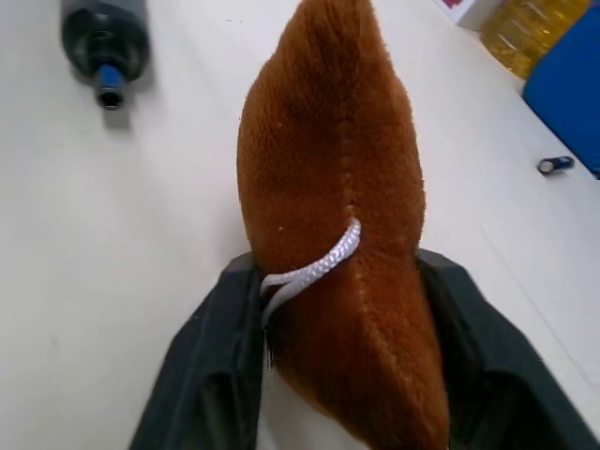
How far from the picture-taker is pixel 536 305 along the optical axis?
206mm

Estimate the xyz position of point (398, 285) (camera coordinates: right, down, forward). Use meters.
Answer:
(0.018, 0.010, 0.065)

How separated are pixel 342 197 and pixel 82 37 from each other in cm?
13.1

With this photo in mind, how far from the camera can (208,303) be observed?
0.070 m

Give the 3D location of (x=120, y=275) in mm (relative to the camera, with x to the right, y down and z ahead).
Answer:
(-53, 15, 112)

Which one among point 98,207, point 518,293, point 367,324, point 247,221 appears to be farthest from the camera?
point 518,293

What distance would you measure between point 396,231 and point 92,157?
0.380 feet

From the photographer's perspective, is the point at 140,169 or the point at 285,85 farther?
the point at 140,169

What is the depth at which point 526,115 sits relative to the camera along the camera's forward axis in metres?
0.401

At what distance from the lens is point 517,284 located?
20.9 cm

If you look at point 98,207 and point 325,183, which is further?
point 98,207

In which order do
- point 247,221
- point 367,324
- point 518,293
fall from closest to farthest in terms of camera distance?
point 367,324 → point 247,221 → point 518,293

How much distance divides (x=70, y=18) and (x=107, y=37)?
0.53 inches

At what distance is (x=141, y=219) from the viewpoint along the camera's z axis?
0.414 feet

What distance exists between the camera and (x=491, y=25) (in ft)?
1.563

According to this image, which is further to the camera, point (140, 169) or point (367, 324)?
point (140, 169)

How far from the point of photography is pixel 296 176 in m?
0.072

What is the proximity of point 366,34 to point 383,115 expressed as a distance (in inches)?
0.54

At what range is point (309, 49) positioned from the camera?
63 millimetres

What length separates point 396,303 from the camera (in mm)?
64

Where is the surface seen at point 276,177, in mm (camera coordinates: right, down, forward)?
(-4, -10, 74)

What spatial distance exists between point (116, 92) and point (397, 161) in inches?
4.66

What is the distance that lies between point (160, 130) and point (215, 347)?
11.9 centimetres
